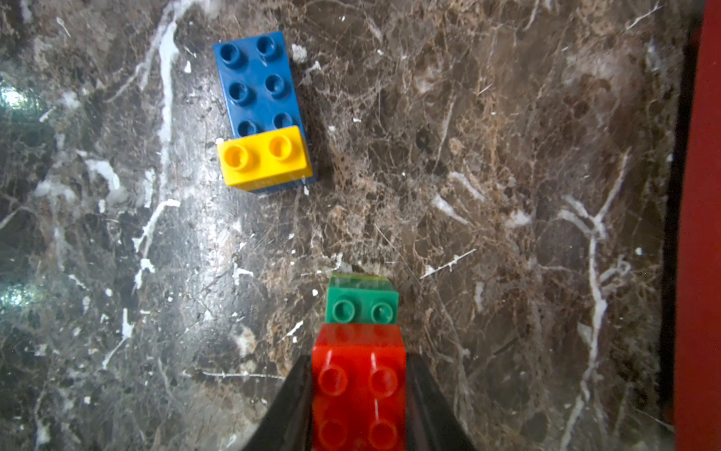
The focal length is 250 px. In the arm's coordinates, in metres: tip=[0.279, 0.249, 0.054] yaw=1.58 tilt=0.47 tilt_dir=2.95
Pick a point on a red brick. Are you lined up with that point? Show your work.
Red brick: at (358, 394)
Where the gripper would land: (361, 368)
Offset right in the picture: about -0.002 m
Offset up in the picture: about -0.001 m
Picture right, in the arm's axes = (cos(yaw), sin(yaw)) = (cos(1.58), sin(1.58)) = (-0.009, 1.000)
Picture up, in the arm's axes = (-sin(yaw), cos(yaw)) = (-1.000, -0.009)
Move = offset right * picture right + offset up * picture up = -0.002 * (-0.009, 1.000) + (-0.001) * (-1.000, -0.009) = (0.001, -0.002) m
Goal = tip + move = (0.279, 0.249) + (0.001, -0.002) = (0.280, 0.247) m
Distance to move = sqrt(0.001^2 + (-0.002)^2) = 0.002 m
Lined up (within 0.02 m)? 0.002 < 0.02, so yes
